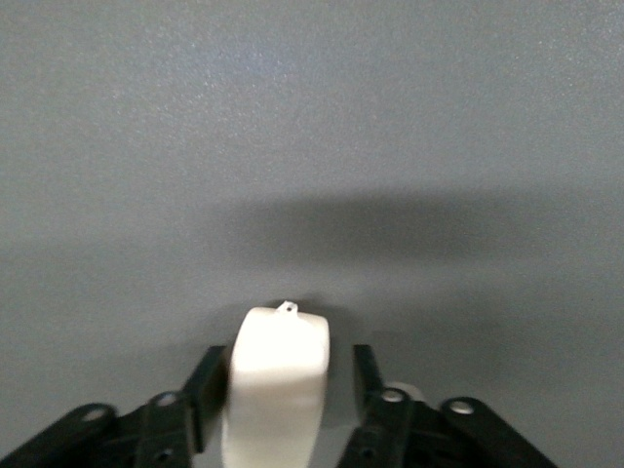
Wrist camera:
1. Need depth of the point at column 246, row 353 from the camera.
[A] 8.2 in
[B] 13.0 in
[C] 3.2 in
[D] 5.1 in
[D]
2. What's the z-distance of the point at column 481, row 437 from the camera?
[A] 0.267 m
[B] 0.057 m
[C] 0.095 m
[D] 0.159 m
[C]
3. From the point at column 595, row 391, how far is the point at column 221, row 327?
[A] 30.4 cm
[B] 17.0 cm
[B]
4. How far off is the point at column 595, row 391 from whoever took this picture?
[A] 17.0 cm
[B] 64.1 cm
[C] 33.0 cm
[A]
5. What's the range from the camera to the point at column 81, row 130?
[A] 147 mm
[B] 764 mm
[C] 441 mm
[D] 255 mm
[A]
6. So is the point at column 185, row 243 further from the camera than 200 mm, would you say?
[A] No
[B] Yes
[A]
